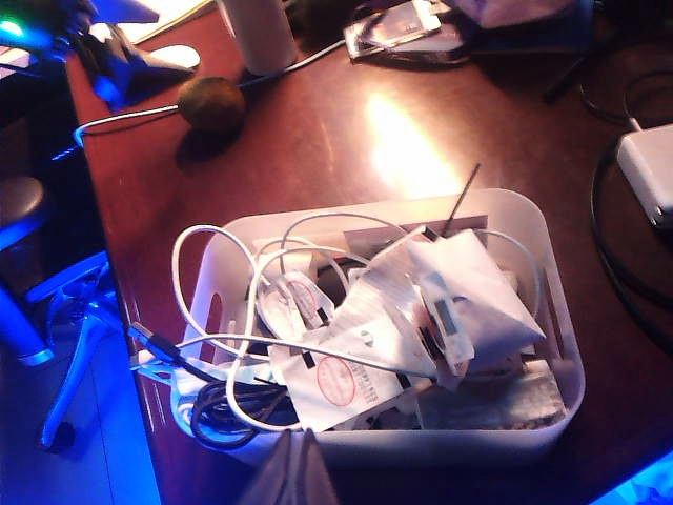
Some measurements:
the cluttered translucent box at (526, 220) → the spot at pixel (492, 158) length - 15 cm
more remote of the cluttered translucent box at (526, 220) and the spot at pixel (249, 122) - the spot at pixel (249, 122)
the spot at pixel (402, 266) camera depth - 29 cm
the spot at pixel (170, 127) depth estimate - 56 cm
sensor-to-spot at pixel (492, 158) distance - 43 cm
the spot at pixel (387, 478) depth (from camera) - 31 cm
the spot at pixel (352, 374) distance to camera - 28 cm
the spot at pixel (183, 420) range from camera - 26 cm
